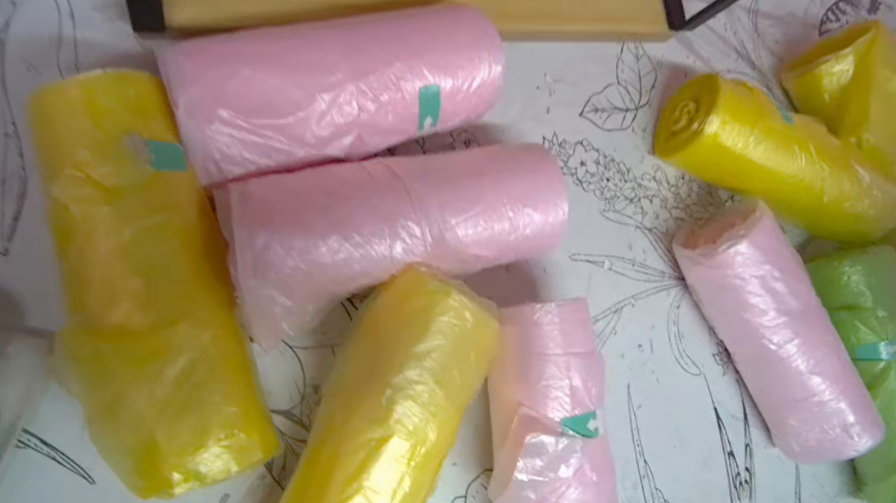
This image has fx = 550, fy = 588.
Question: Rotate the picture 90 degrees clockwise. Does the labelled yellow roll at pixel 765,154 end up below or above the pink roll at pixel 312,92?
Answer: below

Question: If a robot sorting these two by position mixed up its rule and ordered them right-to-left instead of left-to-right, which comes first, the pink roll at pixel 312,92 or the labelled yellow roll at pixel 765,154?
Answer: the labelled yellow roll

